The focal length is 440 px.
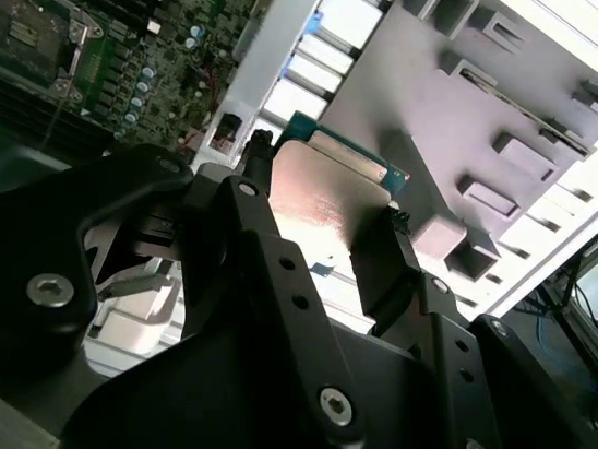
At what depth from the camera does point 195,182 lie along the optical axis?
112 mm

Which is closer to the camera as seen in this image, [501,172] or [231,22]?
[231,22]

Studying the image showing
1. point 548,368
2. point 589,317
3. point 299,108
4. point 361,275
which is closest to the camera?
point 361,275

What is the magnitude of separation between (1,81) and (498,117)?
1.323ft

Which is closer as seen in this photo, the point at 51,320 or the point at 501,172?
the point at 51,320

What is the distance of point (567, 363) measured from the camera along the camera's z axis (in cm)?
179.8

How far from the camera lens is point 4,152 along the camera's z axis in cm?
34.4

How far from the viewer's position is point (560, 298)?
1181 mm

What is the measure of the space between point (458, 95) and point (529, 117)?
0.202 feet

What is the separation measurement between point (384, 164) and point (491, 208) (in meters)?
0.298

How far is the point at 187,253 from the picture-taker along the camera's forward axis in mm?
109

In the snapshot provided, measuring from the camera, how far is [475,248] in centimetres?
39.5

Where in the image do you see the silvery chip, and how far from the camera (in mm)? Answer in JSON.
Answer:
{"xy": [325, 196], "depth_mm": 142}

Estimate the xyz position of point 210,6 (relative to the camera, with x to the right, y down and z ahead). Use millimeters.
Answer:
(-64, -156, 306)

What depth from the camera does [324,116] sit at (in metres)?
0.367

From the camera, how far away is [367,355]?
8.5cm

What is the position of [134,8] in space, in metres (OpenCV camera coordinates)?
(-0.117, -0.154, 0.303)

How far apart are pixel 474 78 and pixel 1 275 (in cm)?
33.8
